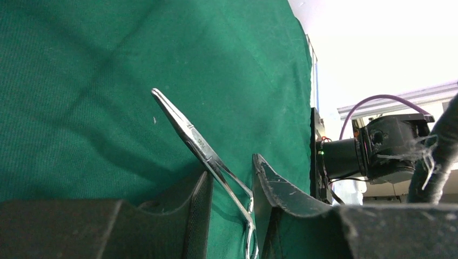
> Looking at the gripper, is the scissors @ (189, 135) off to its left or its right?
left
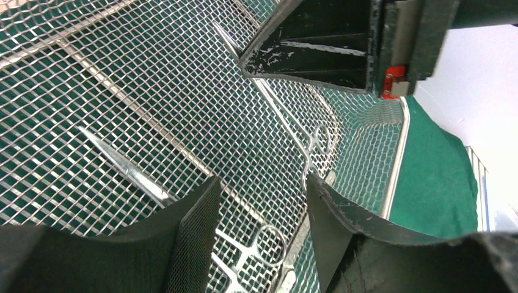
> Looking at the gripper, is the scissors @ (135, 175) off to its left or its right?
left
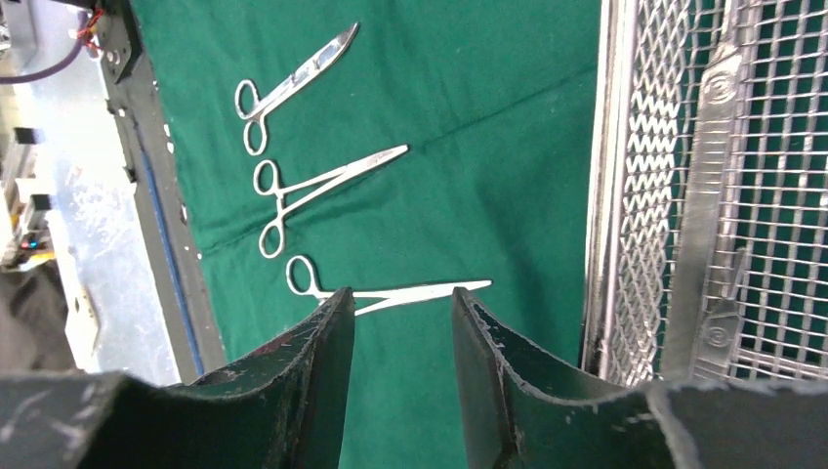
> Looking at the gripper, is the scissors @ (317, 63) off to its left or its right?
left
